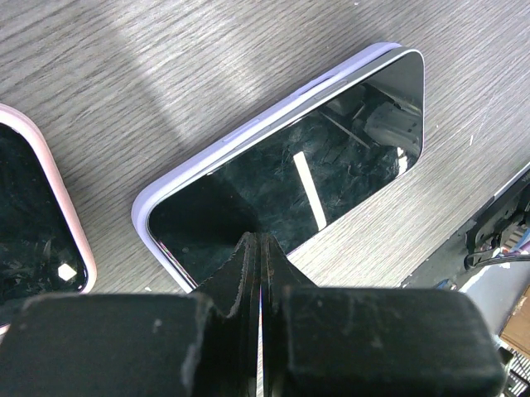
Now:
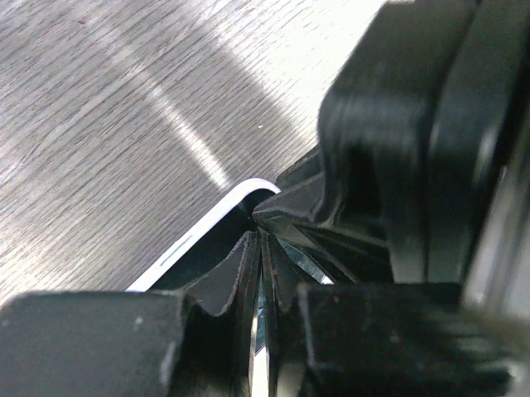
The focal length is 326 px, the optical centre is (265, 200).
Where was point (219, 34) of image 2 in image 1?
out of view
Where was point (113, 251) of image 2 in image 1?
[199, 103]
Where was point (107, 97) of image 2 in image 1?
out of view
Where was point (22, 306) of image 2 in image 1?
on the gripper
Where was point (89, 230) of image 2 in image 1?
[181, 71]
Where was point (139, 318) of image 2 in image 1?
on the gripper
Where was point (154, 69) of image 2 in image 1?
out of view
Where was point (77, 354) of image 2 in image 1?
on the gripper
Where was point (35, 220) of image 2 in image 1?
[130, 42]
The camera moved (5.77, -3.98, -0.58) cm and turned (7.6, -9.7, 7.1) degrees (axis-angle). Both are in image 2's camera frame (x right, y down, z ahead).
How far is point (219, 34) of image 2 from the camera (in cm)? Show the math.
Same point in image 1: out of view, so can't triangulate
Estimated depth ≈ 13.4 cm
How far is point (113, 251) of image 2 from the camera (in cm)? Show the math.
Same point in image 1: (199, 103)
Lens distortion: small
Without the rotation = (199, 103) rotated by (-7.6, 9.7, -7.1) degrees = (248, 155)
Parallax in x = 248 - 113 = 135 px
Pixels from centre = 248 - 265 = -17 px
Depth = (focal length * move right - pixels from centre * move ahead) / parallax = (326 * 5.77 - (-17) * (-0.58)) / 135 = (1881.02 - 9.86) / 135 = 1871.16 / 135 = 13.9 cm
